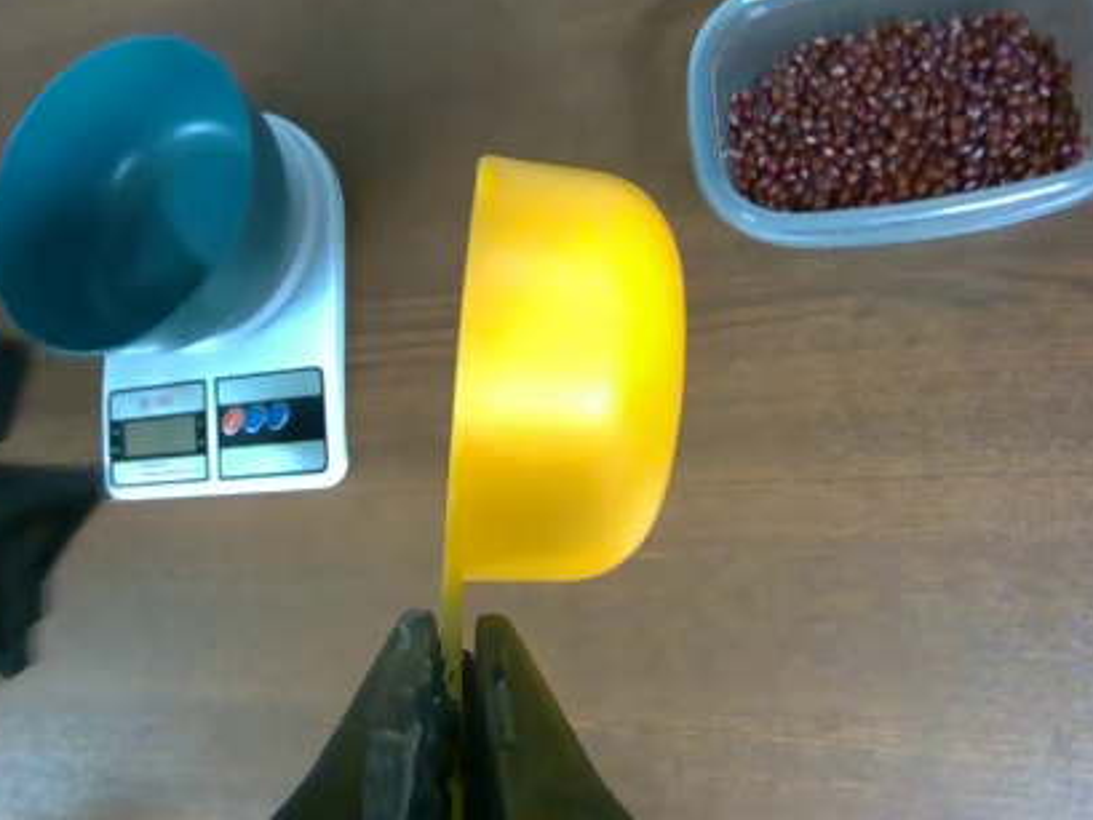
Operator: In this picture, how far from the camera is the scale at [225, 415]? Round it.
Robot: I'd say 48 centimeters.
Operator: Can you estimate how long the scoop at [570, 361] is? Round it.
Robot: About 5 centimeters, I think.
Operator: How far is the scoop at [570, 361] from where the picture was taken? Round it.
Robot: Maybe 10 centimeters.
